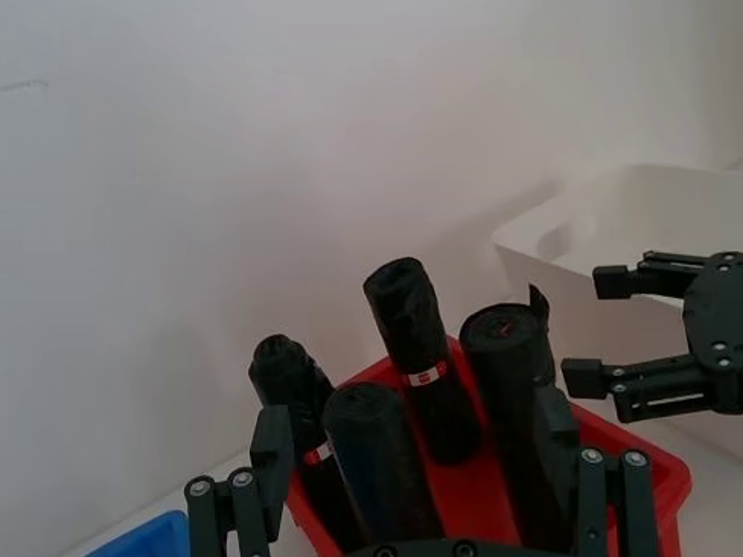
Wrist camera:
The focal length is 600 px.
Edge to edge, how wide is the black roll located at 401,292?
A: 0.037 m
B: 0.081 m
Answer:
A
